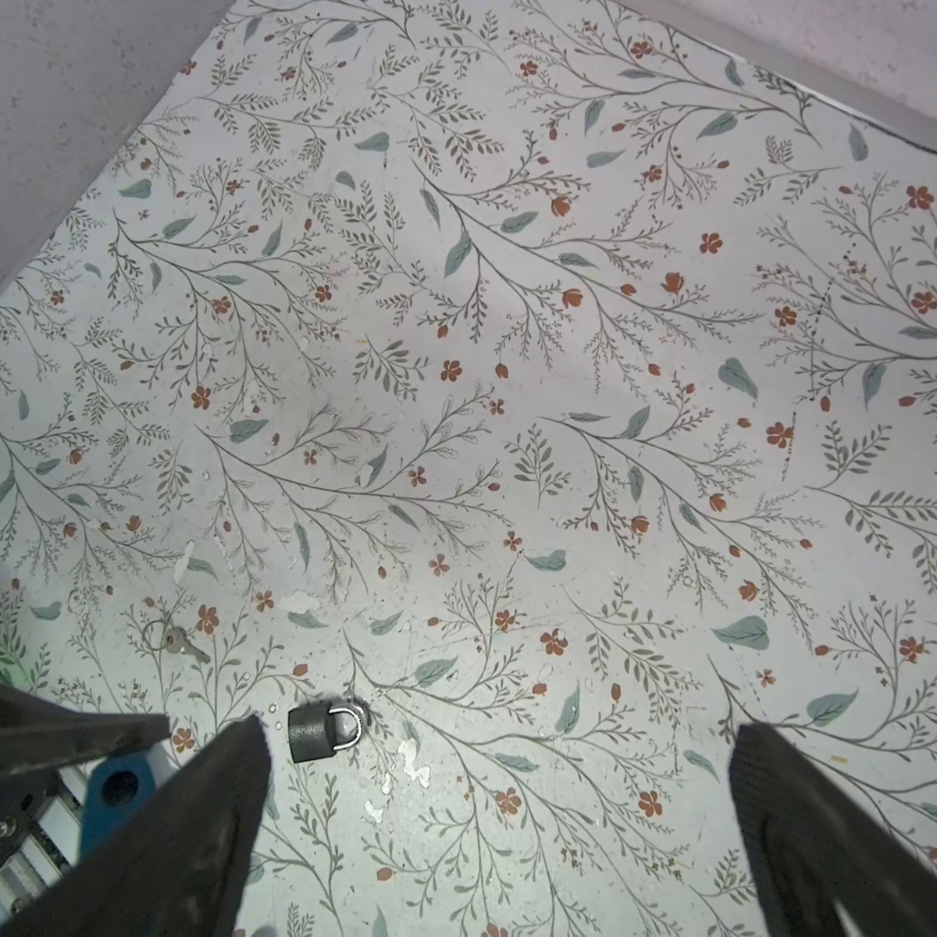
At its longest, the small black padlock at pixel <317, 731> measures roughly 5.2 centimetres.
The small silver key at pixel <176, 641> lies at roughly 38.7 centimetres from the camera.
